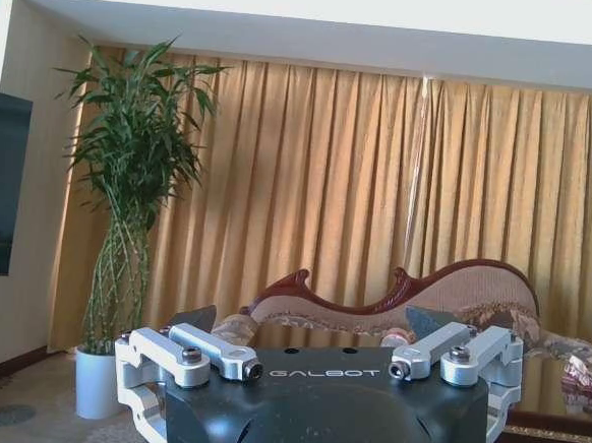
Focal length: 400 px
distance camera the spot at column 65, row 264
Depth: 2892 mm.
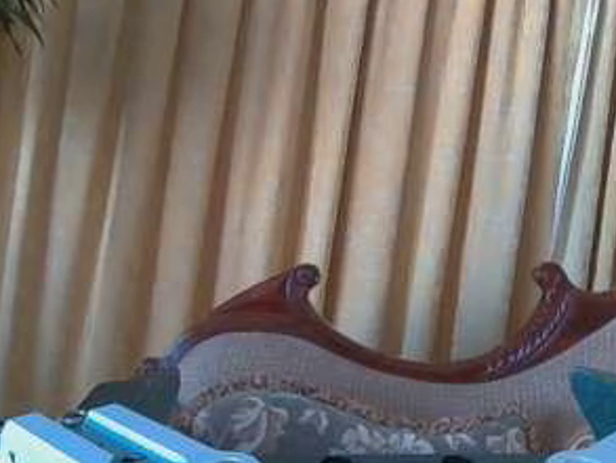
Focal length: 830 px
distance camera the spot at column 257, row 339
Depth: 1851 mm.
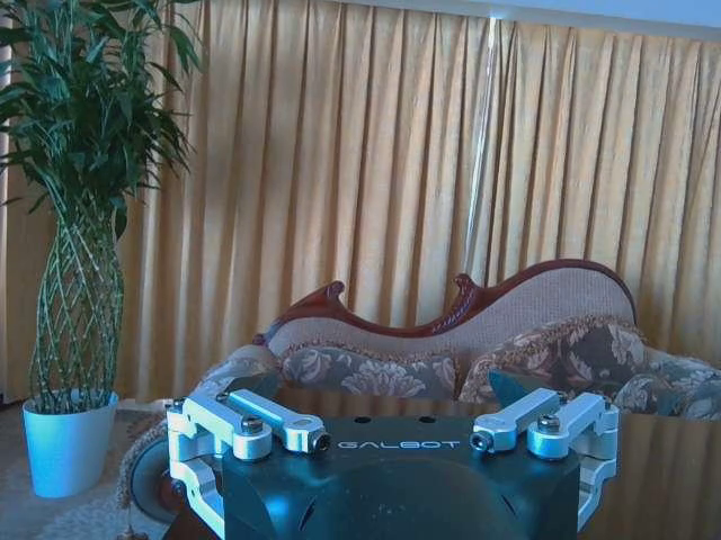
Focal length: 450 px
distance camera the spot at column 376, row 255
Depth: 2459 mm.
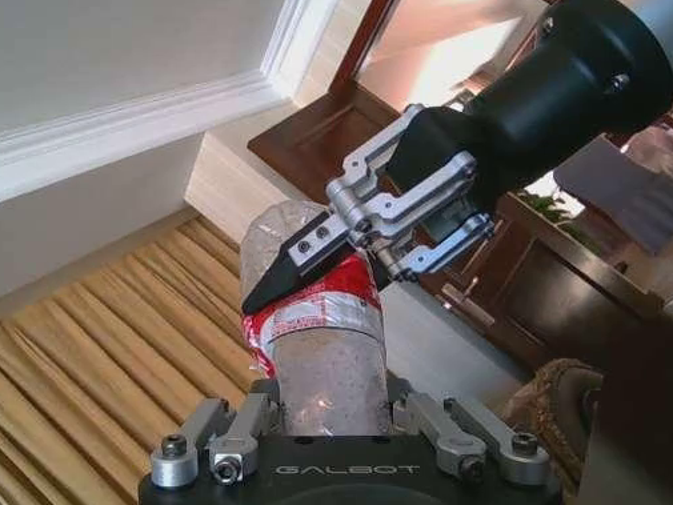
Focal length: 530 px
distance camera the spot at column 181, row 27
Depth: 2147 mm.
